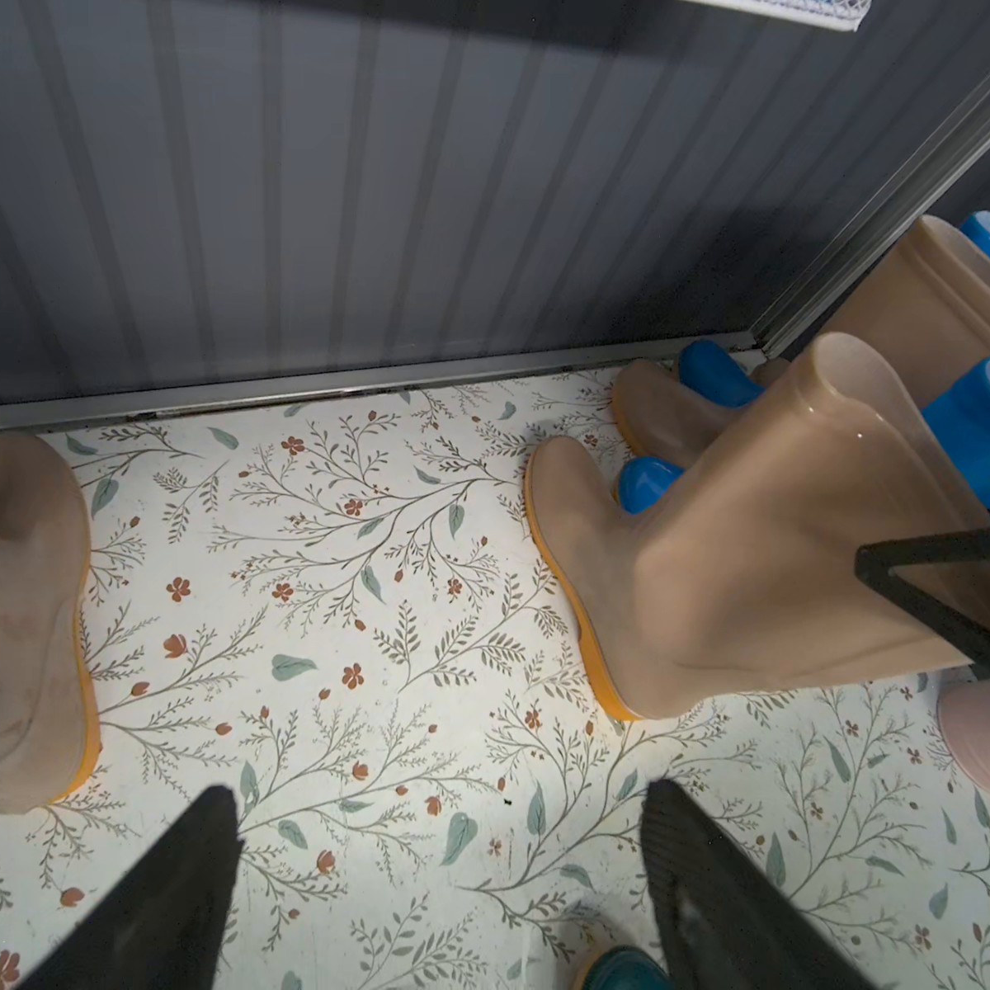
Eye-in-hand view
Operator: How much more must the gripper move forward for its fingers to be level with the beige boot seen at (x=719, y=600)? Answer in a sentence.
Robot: The approach depth from the fingertips to the beige boot seen at (x=719, y=600) is about 0.213 m.
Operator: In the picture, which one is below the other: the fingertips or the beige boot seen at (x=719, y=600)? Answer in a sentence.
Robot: The fingertips appear below the beige boot seen at (x=719, y=600) in the picture.
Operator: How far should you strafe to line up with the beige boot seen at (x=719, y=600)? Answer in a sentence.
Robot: The arm's lateral step to align the jaws with the beige boot seen at (x=719, y=600) is 0.174 m right.
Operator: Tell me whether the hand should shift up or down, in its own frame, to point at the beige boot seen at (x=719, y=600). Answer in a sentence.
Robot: For pointing at the beige boot seen at (x=719, y=600), the required vertical shift in the gripper's own frame is down.
